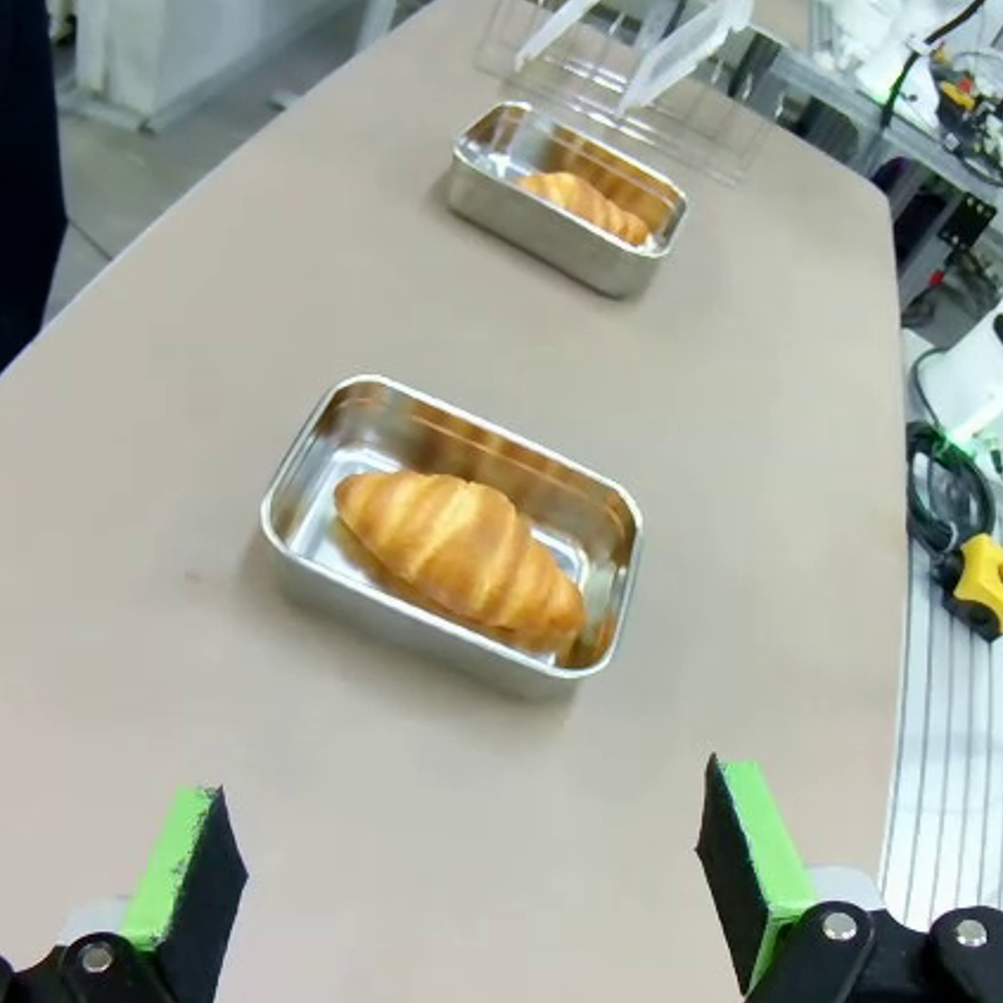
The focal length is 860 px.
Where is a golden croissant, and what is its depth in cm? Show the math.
Position in the image: (446, 537)
Endpoints: (344, 479), (584, 614)
Size in pixels = √((584 − 344)² + (614 − 479)²) = 275 px
Real size ≈ 14.9 cm
Depth = focal length × real size ÷ size in pixels = 860 × 14.9 ÷ 275 = 46.6 cm
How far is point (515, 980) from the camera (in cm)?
37.1
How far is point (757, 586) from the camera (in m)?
0.539
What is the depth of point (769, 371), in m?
0.666
